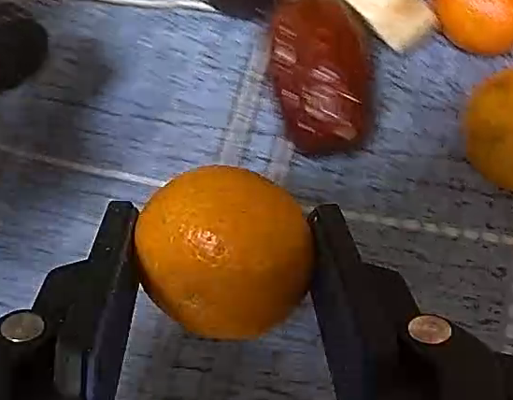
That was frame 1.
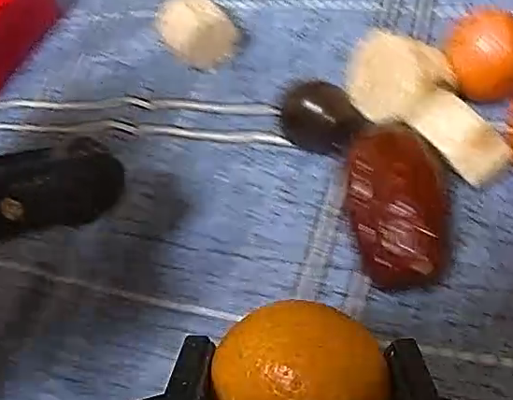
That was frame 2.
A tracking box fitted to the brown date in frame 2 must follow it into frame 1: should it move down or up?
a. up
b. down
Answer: a. up
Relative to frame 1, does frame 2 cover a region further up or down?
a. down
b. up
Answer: b. up
